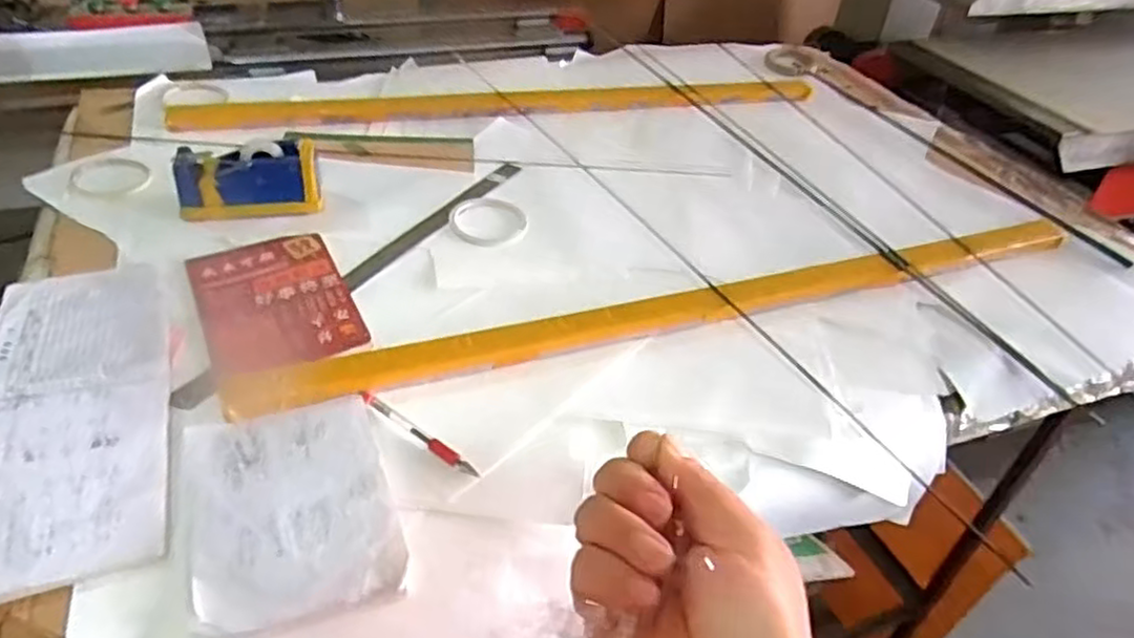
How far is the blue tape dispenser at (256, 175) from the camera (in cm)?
79.0
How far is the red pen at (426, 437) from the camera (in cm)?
58.5
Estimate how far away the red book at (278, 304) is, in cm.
69.2
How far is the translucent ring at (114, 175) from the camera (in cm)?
81.8
